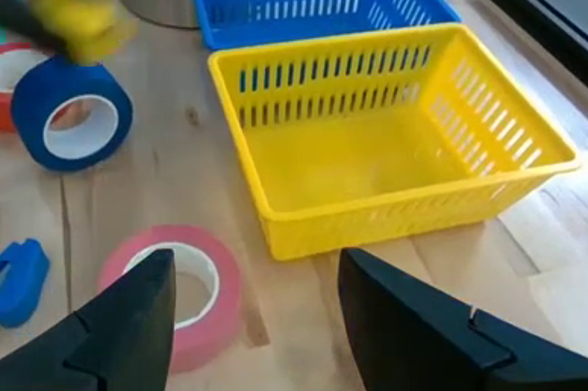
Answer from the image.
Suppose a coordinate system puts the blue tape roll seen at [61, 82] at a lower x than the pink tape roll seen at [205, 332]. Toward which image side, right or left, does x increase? Right
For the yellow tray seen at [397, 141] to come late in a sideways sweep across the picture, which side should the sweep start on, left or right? Left
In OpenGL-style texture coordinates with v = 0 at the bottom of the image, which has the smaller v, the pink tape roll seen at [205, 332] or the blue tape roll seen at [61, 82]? The pink tape roll
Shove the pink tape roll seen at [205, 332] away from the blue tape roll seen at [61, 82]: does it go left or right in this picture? Right
